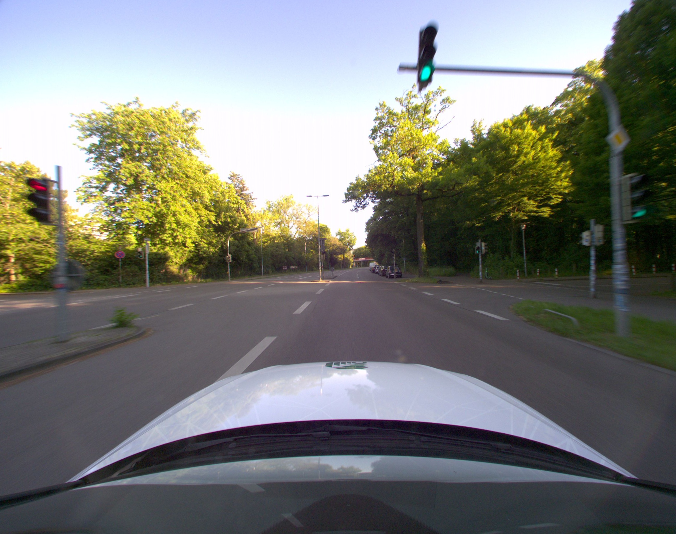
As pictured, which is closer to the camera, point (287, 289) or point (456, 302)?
point (456, 302)

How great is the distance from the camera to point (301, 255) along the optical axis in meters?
66.5

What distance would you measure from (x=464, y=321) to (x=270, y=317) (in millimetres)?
5596

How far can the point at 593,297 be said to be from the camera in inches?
415

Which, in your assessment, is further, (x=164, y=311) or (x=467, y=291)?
(x=467, y=291)

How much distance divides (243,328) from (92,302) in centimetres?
1079

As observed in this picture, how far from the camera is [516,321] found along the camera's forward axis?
265 inches

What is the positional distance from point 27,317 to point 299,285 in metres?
13.9

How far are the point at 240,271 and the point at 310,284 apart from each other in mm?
21486

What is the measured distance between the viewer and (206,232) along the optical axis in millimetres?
28008

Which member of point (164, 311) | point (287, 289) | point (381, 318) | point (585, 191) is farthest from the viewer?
point (287, 289)

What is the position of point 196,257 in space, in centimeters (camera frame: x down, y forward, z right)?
(-87, 2737, -1585)

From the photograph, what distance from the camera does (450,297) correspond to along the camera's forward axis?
38.7 feet

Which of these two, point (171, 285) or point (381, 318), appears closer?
point (381, 318)

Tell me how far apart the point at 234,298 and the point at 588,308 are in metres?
13.5

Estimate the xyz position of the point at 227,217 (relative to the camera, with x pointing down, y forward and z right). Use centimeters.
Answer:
(-592, 3130, -1421)

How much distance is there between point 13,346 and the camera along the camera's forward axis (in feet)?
16.1

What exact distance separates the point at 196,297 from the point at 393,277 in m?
22.0

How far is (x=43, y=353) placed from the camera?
4287mm

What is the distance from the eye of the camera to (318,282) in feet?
77.8

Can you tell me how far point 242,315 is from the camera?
8198mm

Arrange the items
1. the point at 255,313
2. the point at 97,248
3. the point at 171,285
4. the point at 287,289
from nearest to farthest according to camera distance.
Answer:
1. the point at 255,313
2. the point at 287,289
3. the point at 97,248
4. the point at 171,285

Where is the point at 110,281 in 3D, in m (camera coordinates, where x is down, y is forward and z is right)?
(1.24, 20.32, -18.67)
